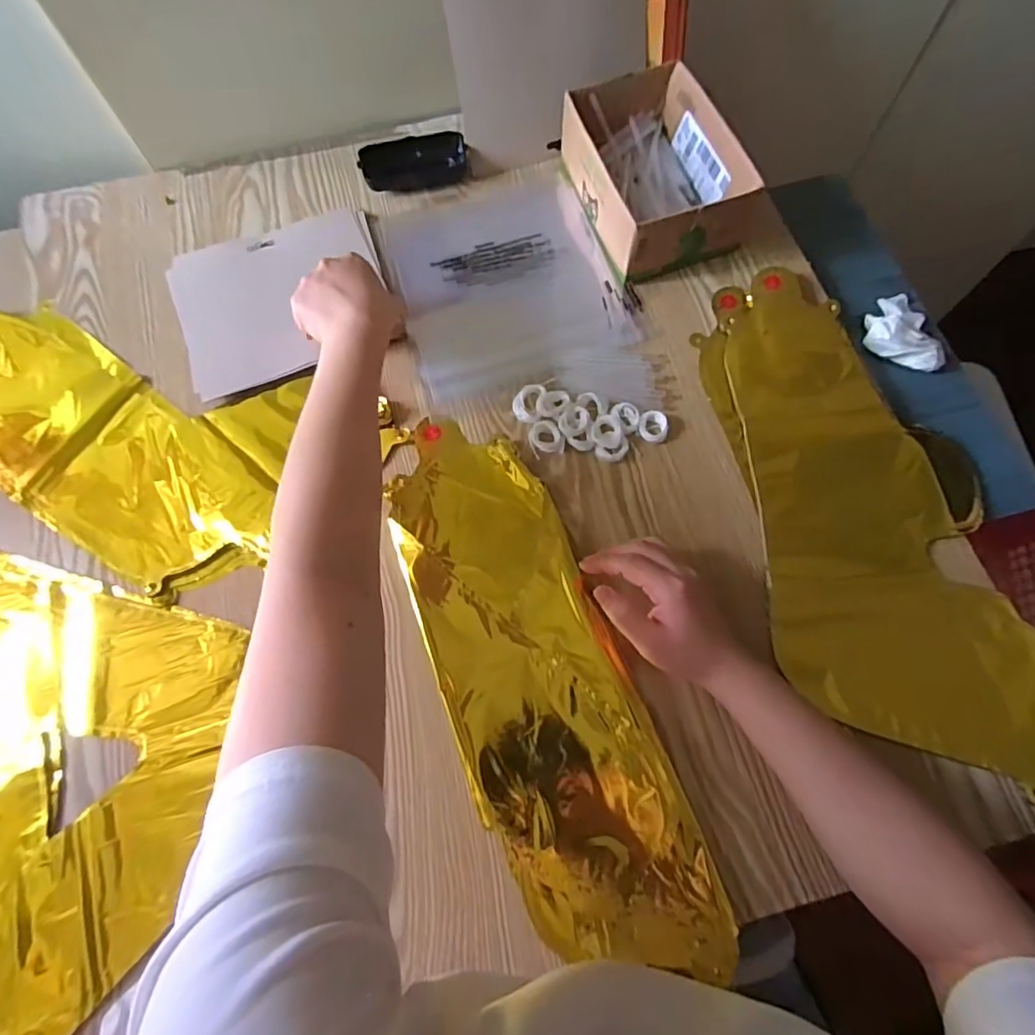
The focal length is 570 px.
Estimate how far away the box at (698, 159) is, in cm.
54.8
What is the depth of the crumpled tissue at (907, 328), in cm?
52.5
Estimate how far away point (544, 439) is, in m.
0.484
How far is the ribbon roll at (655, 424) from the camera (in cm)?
48.8
